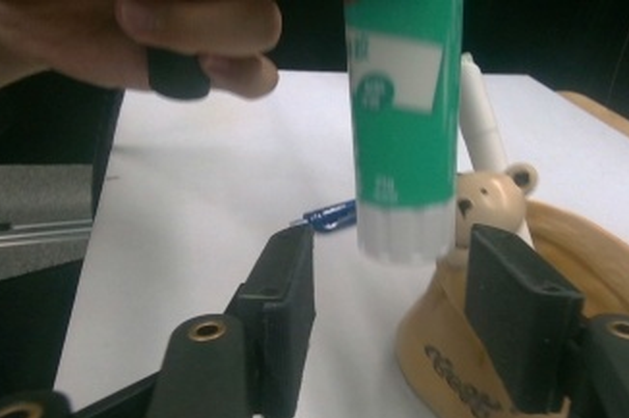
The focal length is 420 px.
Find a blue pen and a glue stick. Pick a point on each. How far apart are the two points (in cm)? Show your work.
Blue pen: at (328, 218), depth ~ 26.0 cm
Glue stick: at (402, 33), depth ~ 9.4 cm
Offset across the image ~ 4.4 cm
Depth offset = 26.0 - 9.4 = 16.6 cm
Straight-line distance = sqrt(offset across the image**2 + depth offset**2) = sqrt(4.4**2 + 16.6**2) = 17.2 cm
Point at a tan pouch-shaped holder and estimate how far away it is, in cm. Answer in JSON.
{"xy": [444, 363], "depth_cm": 15.4}
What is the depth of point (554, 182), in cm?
35.1
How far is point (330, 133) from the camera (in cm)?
36.7
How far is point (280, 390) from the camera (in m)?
0.073
